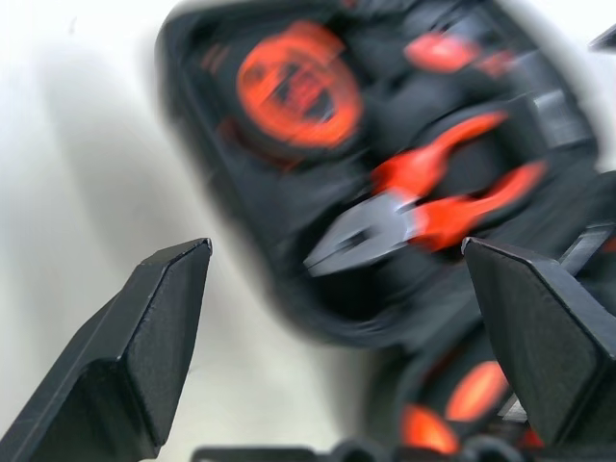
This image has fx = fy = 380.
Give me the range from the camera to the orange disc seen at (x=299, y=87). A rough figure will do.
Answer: 15 cm
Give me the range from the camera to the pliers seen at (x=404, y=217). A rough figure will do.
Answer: 14 cm
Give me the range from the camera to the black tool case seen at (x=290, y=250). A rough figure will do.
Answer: 13 cm
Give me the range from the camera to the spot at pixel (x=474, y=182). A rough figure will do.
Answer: 16 cm
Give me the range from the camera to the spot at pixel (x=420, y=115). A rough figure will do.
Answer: 16 cm
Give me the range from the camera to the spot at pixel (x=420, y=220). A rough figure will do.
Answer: 15 cm
